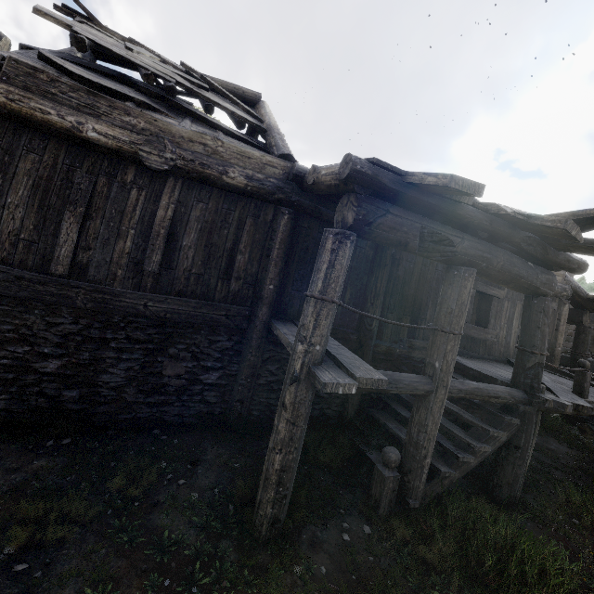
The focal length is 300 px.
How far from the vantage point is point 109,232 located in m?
4.70

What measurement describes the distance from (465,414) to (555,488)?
3.09 meters

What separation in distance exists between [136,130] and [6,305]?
3.29 metres

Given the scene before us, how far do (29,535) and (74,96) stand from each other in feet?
18.6

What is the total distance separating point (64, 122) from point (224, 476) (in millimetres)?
5817

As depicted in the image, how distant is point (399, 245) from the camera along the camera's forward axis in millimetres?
4145

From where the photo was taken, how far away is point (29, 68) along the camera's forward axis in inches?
165

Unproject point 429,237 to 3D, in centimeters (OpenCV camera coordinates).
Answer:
(189, -86, 425)

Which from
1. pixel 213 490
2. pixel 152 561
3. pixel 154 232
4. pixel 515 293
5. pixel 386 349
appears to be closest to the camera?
pixel 152 561

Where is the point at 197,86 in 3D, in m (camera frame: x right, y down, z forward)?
(-2.23, -4.71, 6.65)

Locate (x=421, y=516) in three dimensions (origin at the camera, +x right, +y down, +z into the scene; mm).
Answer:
(1814, 3190, 4316)

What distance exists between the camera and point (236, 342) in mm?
5703

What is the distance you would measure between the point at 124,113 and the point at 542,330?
806 cm

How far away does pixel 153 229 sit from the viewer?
4906 millimetres

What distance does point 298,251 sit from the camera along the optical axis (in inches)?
233

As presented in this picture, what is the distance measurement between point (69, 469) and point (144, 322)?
2237 mm

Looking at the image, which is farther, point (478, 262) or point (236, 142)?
point (236, 142)

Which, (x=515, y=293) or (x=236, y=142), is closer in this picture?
(x=236, y=142)

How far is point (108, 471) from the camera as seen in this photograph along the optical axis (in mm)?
4270

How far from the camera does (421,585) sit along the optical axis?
3.61m

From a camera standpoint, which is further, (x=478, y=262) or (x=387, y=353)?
(x=387, y=353)

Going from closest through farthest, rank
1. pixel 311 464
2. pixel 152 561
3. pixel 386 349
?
pixel 152 561
pixel 311 464
pixel 386 349

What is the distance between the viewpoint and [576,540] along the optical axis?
4992 millimetres
